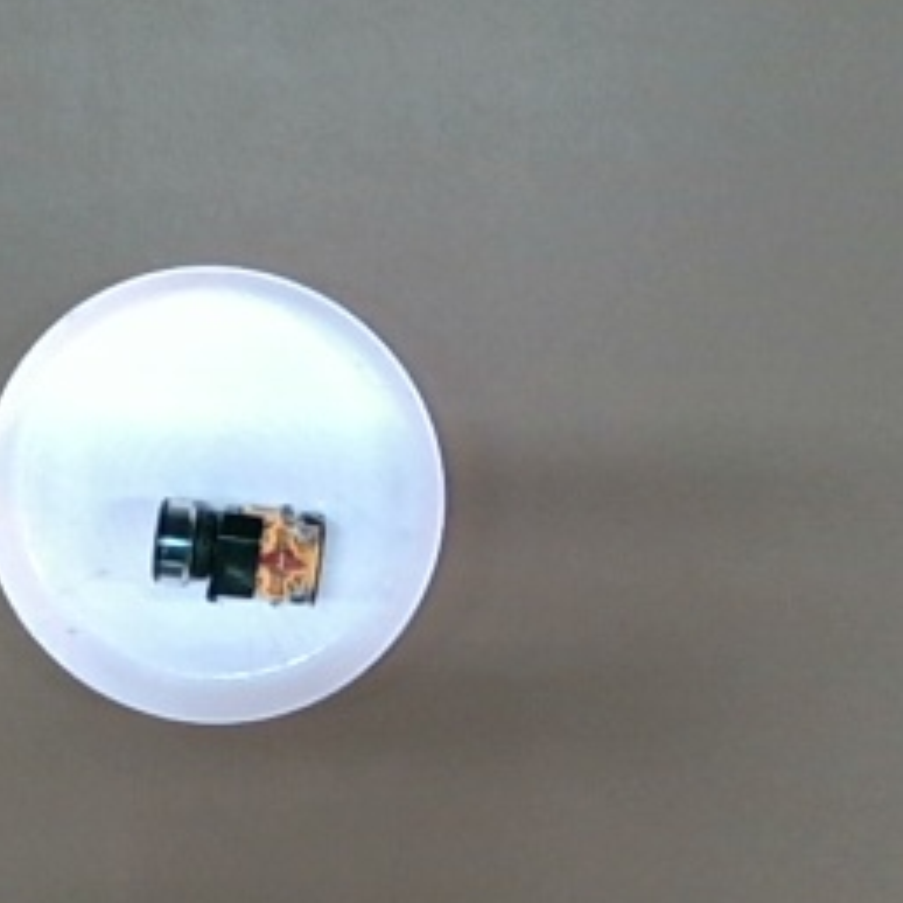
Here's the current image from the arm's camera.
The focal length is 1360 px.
The white plate appears at a camera distance of 53.6 cm.
From the image, the width of the white plate is estimated at 18.4 cm.
